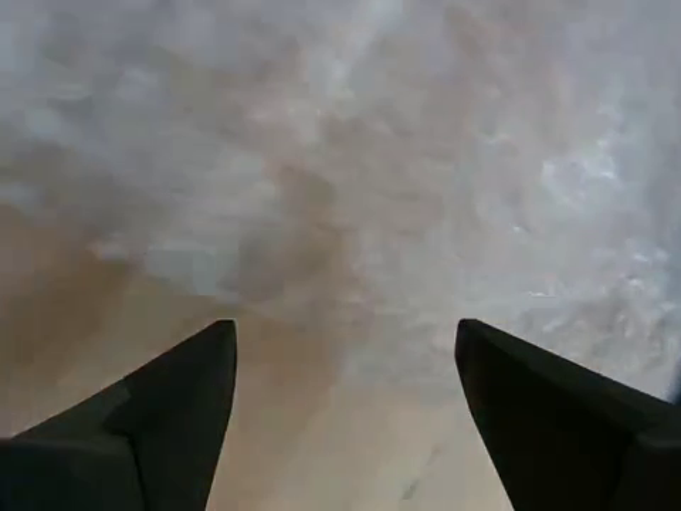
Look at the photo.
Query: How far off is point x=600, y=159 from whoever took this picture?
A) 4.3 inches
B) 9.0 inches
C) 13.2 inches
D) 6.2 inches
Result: D)
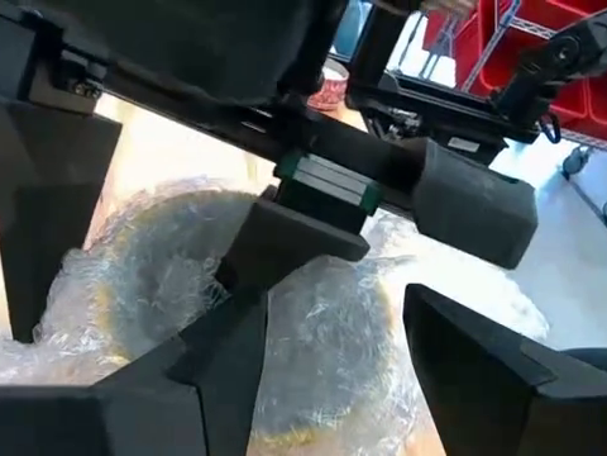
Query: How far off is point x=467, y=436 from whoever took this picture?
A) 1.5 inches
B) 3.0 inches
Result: B)
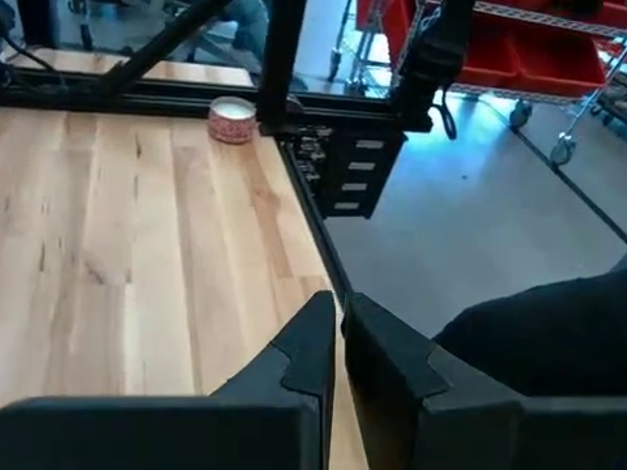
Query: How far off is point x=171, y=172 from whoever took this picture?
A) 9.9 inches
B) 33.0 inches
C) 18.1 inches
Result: C)
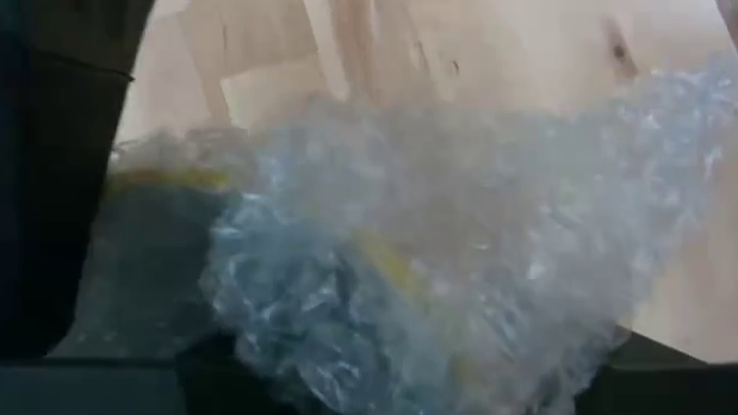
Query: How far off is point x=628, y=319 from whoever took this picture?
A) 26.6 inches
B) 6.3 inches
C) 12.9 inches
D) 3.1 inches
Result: B)
